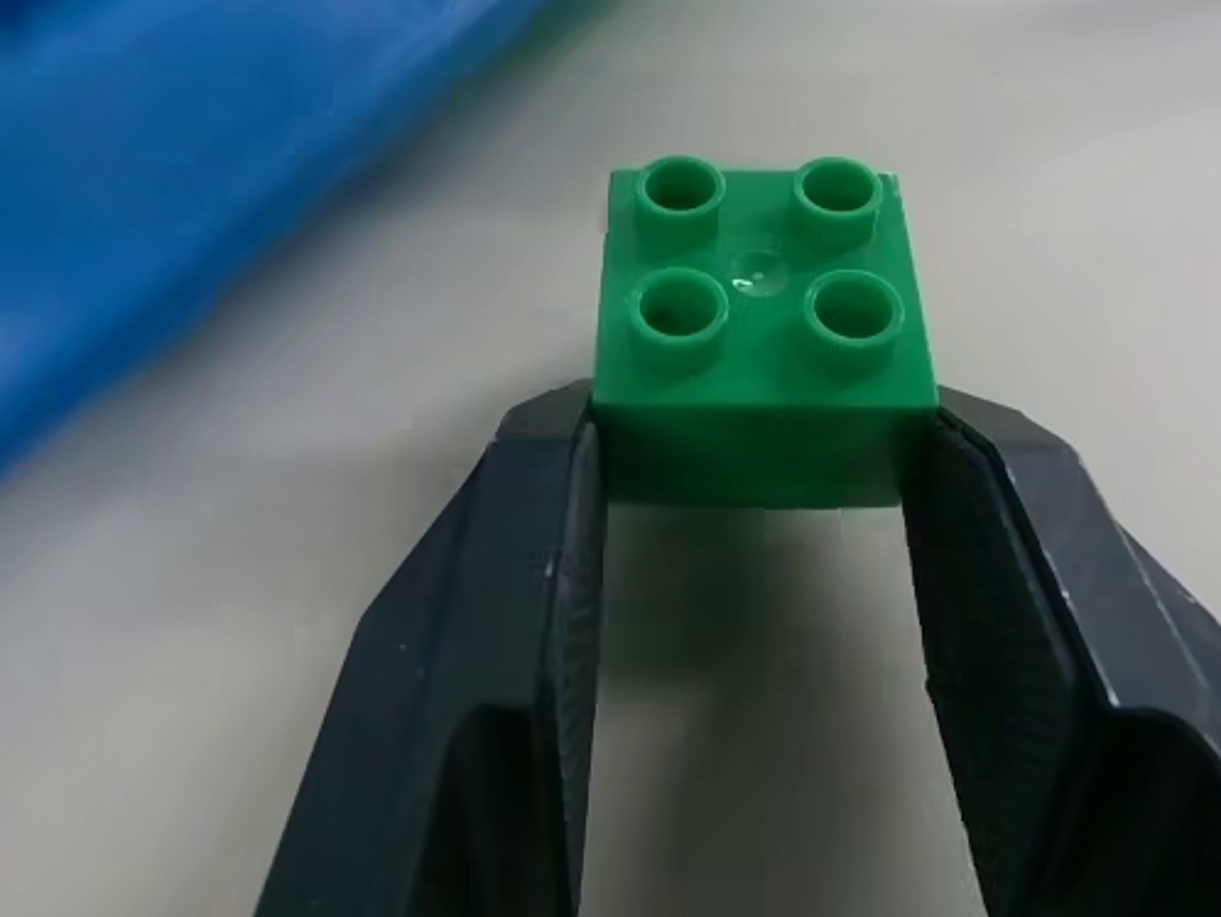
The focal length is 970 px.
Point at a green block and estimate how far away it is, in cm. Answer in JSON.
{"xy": [758, 332], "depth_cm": 9.3}
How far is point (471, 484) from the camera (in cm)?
7.8
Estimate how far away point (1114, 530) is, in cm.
6.9
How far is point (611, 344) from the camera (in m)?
0.093
